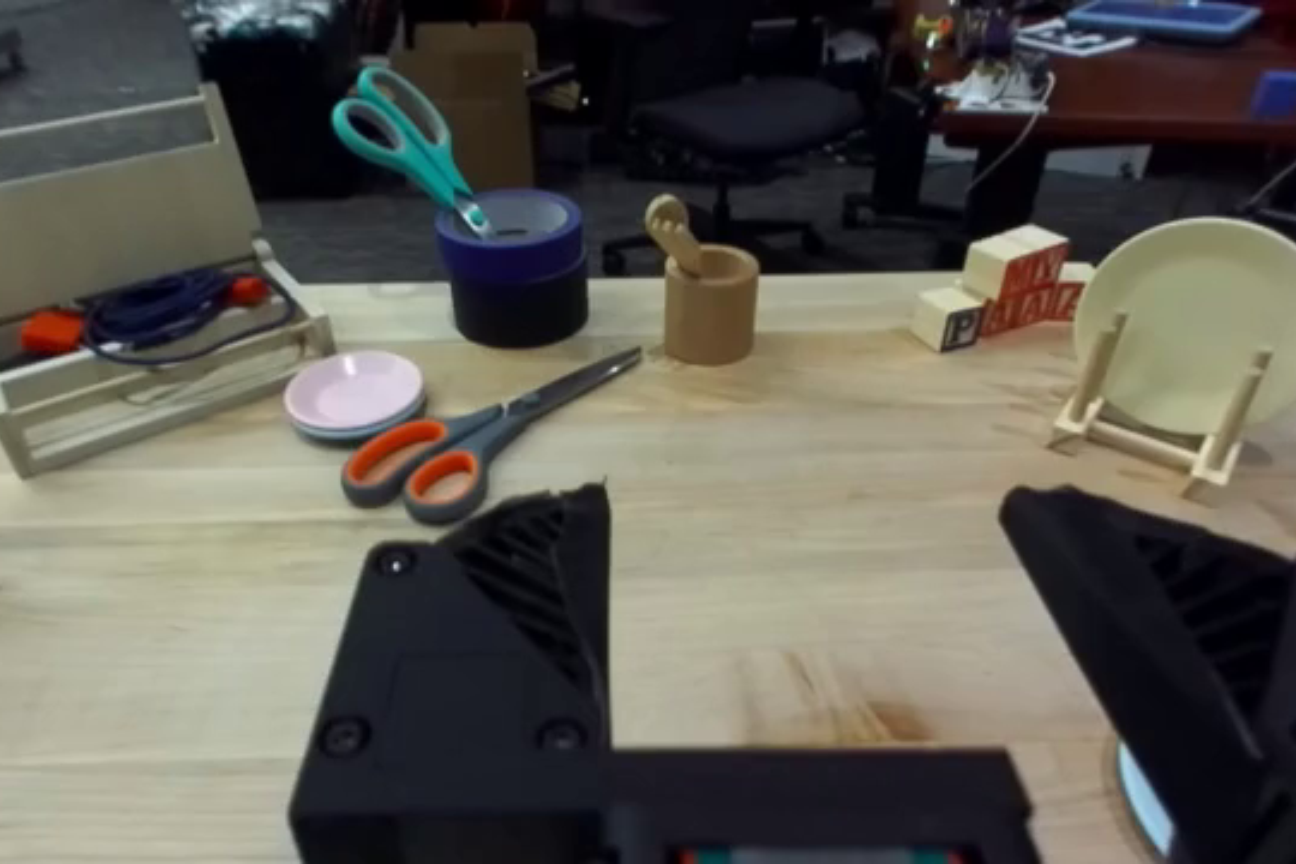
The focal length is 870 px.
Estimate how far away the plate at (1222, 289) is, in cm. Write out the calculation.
Actual size ~ 11.4 cm
Edge pixels: (1204, 219), (1204, 433)
Size in pixels = 433 - 219 = 214 px
Distance = focal length * actual size / size in pixels = 870 * 11.4 / 214 = 46.3 cm
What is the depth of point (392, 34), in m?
3.57
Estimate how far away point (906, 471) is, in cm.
47.1
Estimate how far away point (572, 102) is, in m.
3.33
